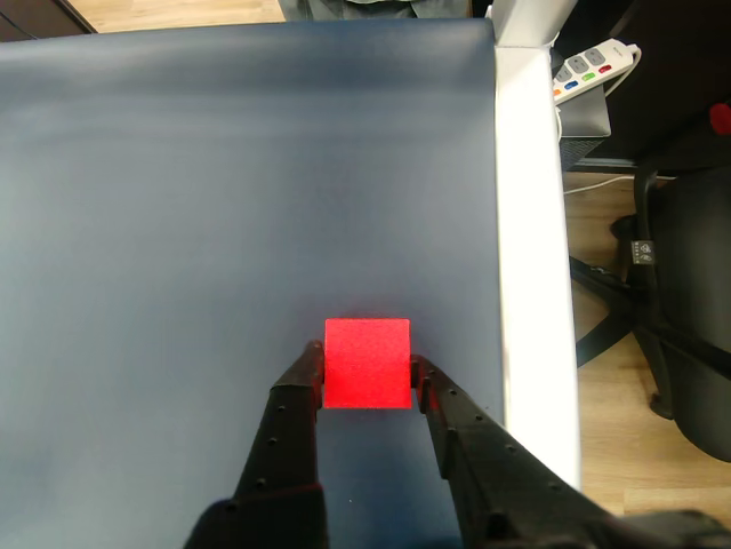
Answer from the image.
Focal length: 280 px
Of the spot at pixel 222,364 and the red cube at 366,361, which has the smaller depth?
Answer: red cube at 366,361
dist the red cube at 366,361 to the spot at pixel 222,364? [centimetres] Number only.
Answer: 10.1
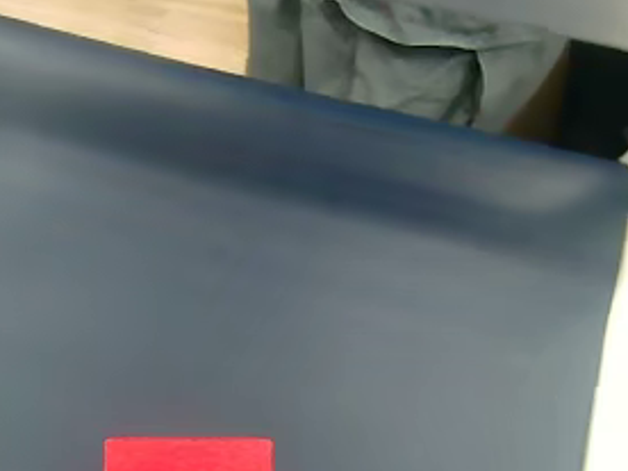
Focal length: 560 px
Of the spot at pixel 92,399 and the spot at pixel 394,333, which has the smaller depth?
Answer: spot at pixel 92,399
dist the spot at pixel 92,399 to the spot at pixel 394,333? [centimetres] Number only.
Answer: 11.1
